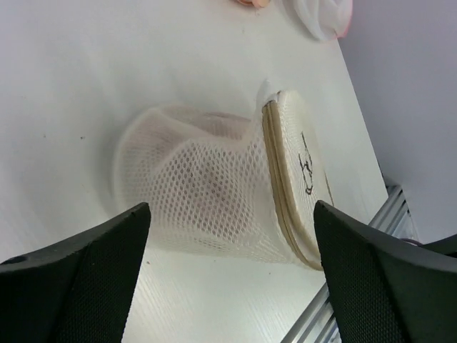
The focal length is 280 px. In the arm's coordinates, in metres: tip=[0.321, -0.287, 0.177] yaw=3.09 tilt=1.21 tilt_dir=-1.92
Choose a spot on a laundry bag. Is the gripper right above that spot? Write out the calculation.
Laundry bag: pixel (232, 185)
Where the gripper would land: (128, 221)
Error right in the picture ≈ 0.032 m
Error up in the picture ≈ 0.021 m
Picture right, in the arm's axes = (cos(yaw), sin(yaw)) = (cos(3.09), sin(3.09)) = (-0.999, 0.052)
Picture up, in the arm's axes = (-sin(yaw), cos(yaw)) = (-0.052, -0.999)
Move = error right × picture right + error up × picture up = 0.032 × (-0.999, 0.052) + 0.021 × (-0.052, -0.999) = (-0.033, -0.019) m
Target = tip + move = (0.321, -0.287) + (-0.033, -0.019) = (0.288, -0.306) m
Length of the move = √((-0.033)² + (-0.019)²) = 0.038 m
Lined up (within 0.02 m)? 0.038 ≥ 0.02, so no
